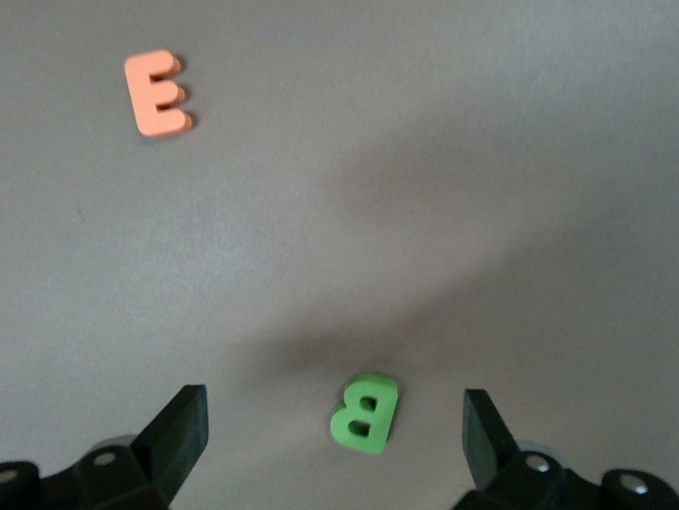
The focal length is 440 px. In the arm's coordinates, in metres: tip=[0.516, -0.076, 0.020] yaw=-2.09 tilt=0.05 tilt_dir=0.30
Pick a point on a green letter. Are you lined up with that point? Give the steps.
Green letter: at (361, 422)
Where the gripper would land: (341, 384)
Gap right in the picture: about 0.009 m
Gap up in the picture: about -0.017 m
Picture right, in the arm's axes = (cos(yaw), sin(yaw)) = (cos(-2.09), sin(-2.09)) = (-0.496, -0.868)
Picture up, in the arm's axes = (-sin(yaw), cos(yaw)) = (0.868, -0.496)
Move = gap right * picture right + gap up * picture up = 0.009 * (-0.496, -0.868) + (-0.017) * (0.868, -0.496) = (-0.019, 0.001) m
Target = tip + move = (0.516, -0.076) + (-0.019, 0.001) = (0.497, -0.075) m
Length of the move = sqrt((-0.019)^2 + 0.001^2) = 0.019 m
Lined up (within 0.02 m)? 0.019 < 0.02, so yes
